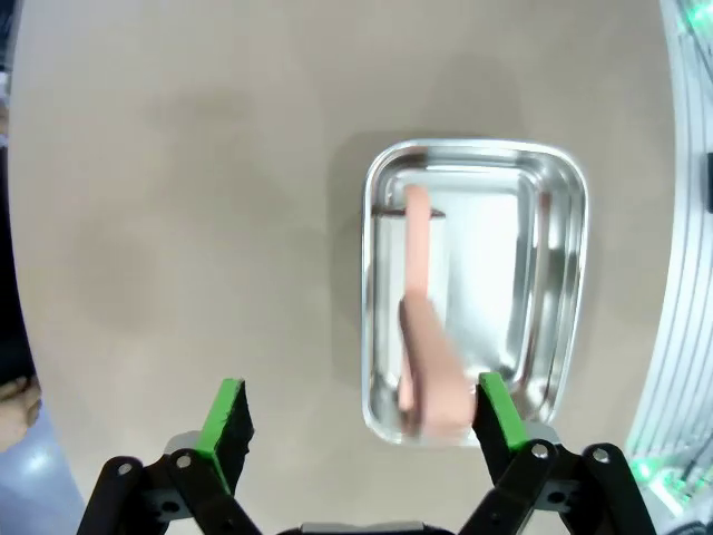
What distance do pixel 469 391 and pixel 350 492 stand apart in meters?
0.261

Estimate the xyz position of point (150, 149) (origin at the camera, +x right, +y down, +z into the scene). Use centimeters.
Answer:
(-15.5, -9.4, 27.1)

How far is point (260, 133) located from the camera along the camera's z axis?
0.862 ft

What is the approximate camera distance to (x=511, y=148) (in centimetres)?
20.0

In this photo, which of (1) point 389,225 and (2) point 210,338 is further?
(2) point 210,338

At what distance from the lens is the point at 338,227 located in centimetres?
27.4

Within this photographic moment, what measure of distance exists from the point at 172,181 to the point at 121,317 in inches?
4.95

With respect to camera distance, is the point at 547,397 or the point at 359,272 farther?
the point at 359,272

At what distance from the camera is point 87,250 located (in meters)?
0.294

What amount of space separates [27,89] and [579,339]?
54.0 centimetres

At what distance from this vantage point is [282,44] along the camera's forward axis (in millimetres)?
247

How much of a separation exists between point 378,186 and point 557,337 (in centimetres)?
14.8

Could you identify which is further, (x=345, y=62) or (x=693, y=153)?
(x=693, y=153)

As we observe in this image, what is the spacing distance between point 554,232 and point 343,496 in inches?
10.96

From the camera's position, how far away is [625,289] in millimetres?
265

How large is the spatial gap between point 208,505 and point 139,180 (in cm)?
26.9

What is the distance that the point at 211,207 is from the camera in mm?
277

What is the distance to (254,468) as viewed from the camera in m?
0.325

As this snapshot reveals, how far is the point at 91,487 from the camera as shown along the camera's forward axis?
35.8 cm

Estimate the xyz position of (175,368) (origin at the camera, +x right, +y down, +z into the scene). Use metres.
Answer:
(-0.150, 0.079, 0.309)

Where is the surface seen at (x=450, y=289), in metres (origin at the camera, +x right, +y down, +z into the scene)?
(0.066, 0.011, 0.275)
